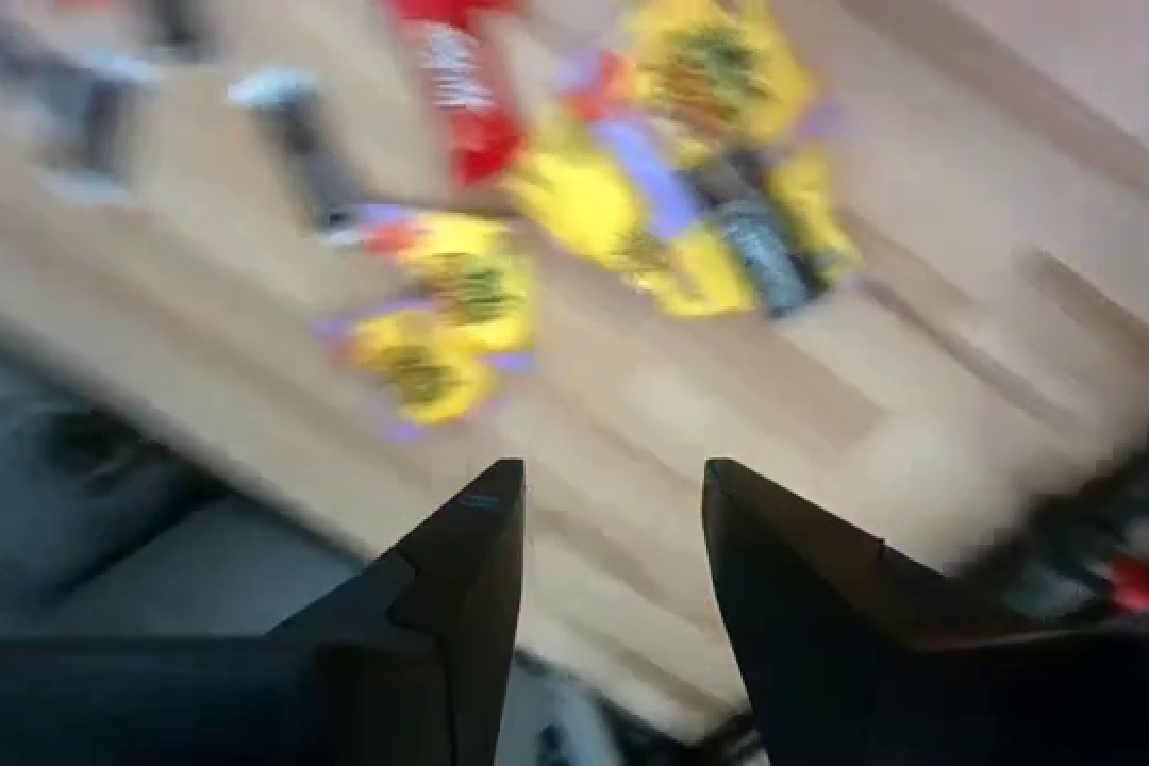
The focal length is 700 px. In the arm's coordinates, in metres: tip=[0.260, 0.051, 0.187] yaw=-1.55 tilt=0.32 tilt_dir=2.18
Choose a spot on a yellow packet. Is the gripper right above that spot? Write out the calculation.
Yellow packet: at (452, 247)
Spot straight below the gripper: (725, 185)
Gap right in the image ≈ -0.115 m
Gap up in the image ≈ -0.035 m
Image right, in the arm's axes = (cos(yaw), sin(yaw)) = (cos(-1.55), sin(-1.55)) = (0.021, -1.000)
Image up, in the arm's axes = (-sin(yaw), cos(yaw)) = (1.000, 0.021)
Move = gap right × image right + gap up × image up = -0.115 × (0.021, -1.000) + (-0.035) × (1.000, 0.021) = (-0.037, 0.114) m
New position = tip + move = (0.260, 0.051) + (-0.037, 0.114) = (0.223, 0.165) m
Distance to move = √((-0.037)² + 0.114²) = 0.120 m
Lined up (within 0.02 m)? 0.120 ≥ 0.02, so no
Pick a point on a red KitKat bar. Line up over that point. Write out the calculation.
Red KitKat bar: at (467, 86)
Spot straight below the gripper: (725, 185)
Gap right in the image ≈ -0.104 m
Gap up in the image ≈ 0.031 m
Image right, in the arm's axes = (cos(yaw), sin(yaw)) = (cos(-1.55), sin(-1.55)) = (0.021, -1.000)
Image up, in the arm's axes = (-sin(yaw), cos(yaw)) = (1.000, 0.021)
Move = gap right × image right + gap up × image up = -0.104 × (0.021, -1.000) + 0.031 × (1.000, 0.021) = (0.029, 0.105) m
New position = tip + move = (0.260, 0.051) + (0.029, 0.105) = (0.289, 0.156) m
Distance to move = √(0.029² + 0.105²) = 0.109 m
Lined up before moving (within 0.02 m)? 0.109 ≥ 0.02, so no
